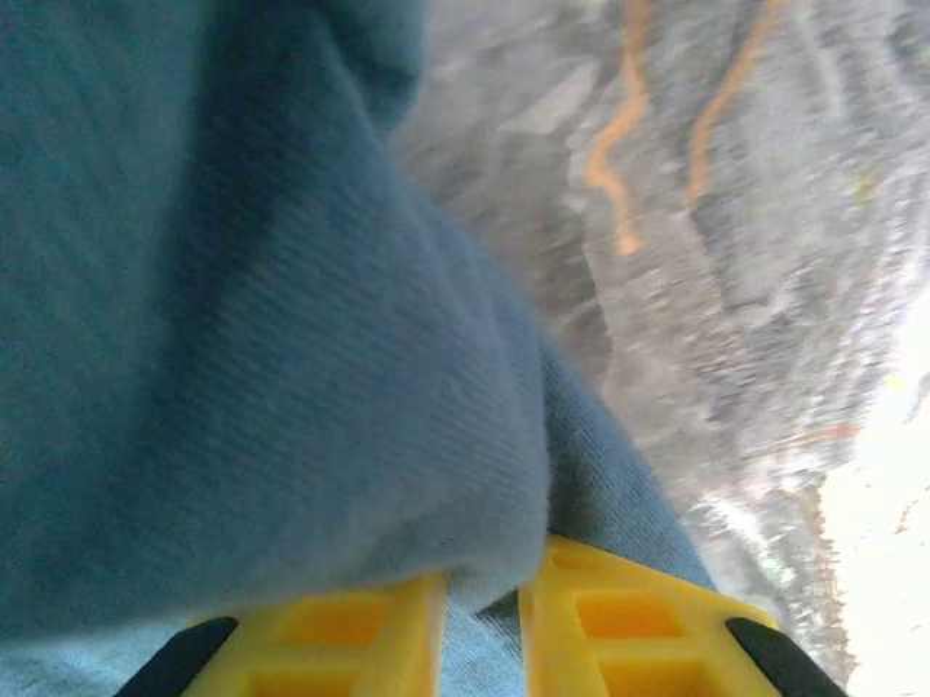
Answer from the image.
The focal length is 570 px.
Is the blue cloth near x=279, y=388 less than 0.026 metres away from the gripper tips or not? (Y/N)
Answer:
N
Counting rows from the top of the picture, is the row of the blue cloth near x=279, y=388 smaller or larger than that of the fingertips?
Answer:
smaller
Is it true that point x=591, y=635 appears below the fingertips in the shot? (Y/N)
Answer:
Y
